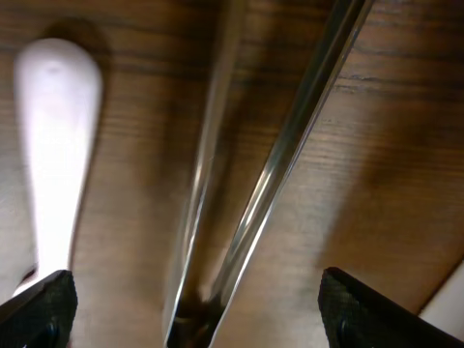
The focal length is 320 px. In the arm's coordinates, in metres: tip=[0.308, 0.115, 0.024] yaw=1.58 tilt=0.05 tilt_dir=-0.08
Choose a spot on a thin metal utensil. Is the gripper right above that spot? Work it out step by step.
Thin metal utensil: at (344, 17)
Spot straight below the gripper: (197, 223)
Error right in the image ~ 0.040 m
Error up in the image ~ 0.073 m
Image right, in the arm's axes = (cos(yaw), sin(yaw)) = (cos(1.58), sin(1.58)) = (-0.009, 1.000)
Image up, in the arm's axes = (-sin(yaw), cos(yaw)) = (-1.000, -0.009)
Move = error right * image right + error up * image up = 0.040 * (-0.009, 1.000) + 0.073 * (-1.000, -0.009) = (-0.073, 0.039) m
Goal = tip + move = (0.308, 0.115) + (-0.073, 0.039) = (0.235, 0.154) m
Length of the move = sqrt((-0.073)**2 + 0.039**2) = 0.083 m
Lined up (within 0.02 m)? 0.083 >= 0.02, so no
